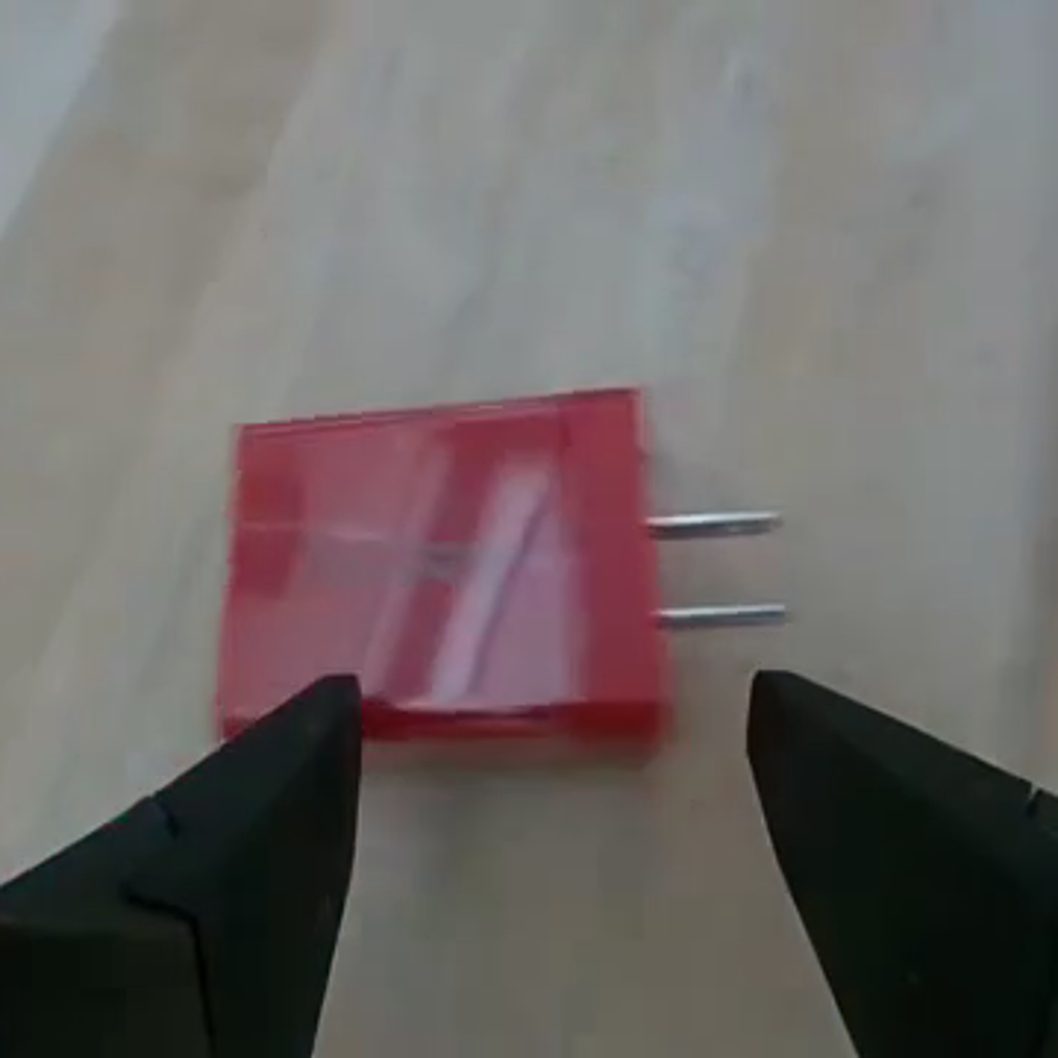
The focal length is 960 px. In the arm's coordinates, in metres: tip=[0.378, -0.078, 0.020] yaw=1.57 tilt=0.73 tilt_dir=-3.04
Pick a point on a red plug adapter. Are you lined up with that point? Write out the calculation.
Red plug adapter: at (445, 553)
Going straight down, the gripper lands at: (551, 712)
Gap right in the image ≈ -0.013 m
Gap up in the image ≈ 0.020 m
Image right, in the arm's axes = (cos(yaw), sin(yaw)) = (cos(1.57), sin(1.57)) = (0.001, 1.000)
Image up, in the arm's axes = (-sin(yaw), cos(yaw)) = (-1.000, 0.001)
Move = gap right × image right + gap up × image up = -0.013 × (0.001, 1.000) + 0.020 × (-1.000, 0.001) = (-0.020, -0.013) m
New position = tip + move = (0.378, -0.078) + (-0.020, -0.013) = (0.358, -0.091) m
Length of the move = √((-0.020)² + (-0.013)²) = 0.024 m
Lined up (within 0.02 m)? 0.024 ≥ 0.02, so no
